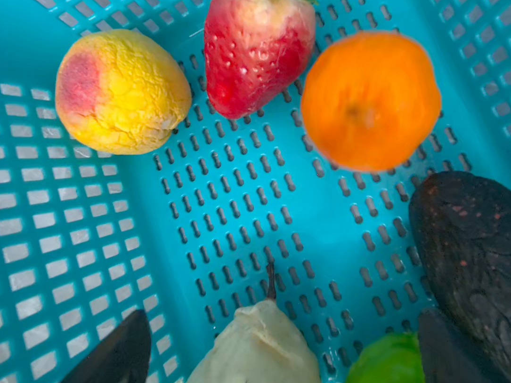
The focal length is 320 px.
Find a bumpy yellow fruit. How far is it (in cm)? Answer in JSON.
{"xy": [123, 90], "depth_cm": 15.1}
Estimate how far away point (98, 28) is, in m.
0.182
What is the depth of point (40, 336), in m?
0.125
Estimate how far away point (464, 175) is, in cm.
14.0
